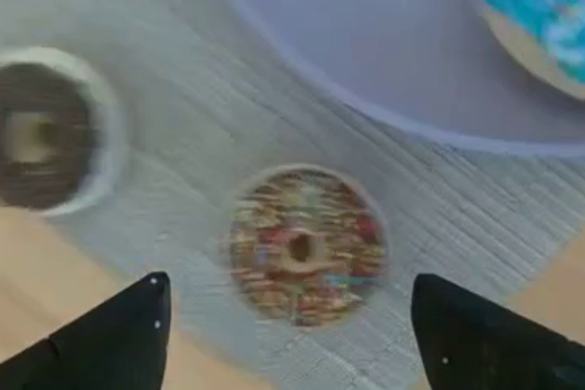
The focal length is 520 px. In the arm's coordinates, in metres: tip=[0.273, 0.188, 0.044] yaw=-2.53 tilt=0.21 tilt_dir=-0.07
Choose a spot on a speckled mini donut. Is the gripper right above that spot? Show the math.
Speckled mini donut: pixel (306, 248)
Spot straight below the gripper: (315, 244)
Offset right in the image: about -0.002 m
Offset up in the image: about -0.001 m
Image right, in the arm's axes = (cos(yaw), sin(yaw)) = (cos(-2.53), sin(-2.53)) = (-0.819, -0.574)
Image up, in the arm's axes = (-sin(yaw), cos(yaw)) = (0.574, -0.819)
Move = offset right * image right + offset up * image up = -0.002 * (-0.819, -0.574) + (-0.001) * (0.574, -0.819) = (0.001, 0.002) m
New position = tip + move = (0.273, 0.188) + (0.001, 0.002) = (0.274, 0.190) m
Distance to move = sqrt(0.001^2 + 0.002^2) = 0.002 m
Lined up (within 0.02 m)? 0.002 < 0.02, so yes
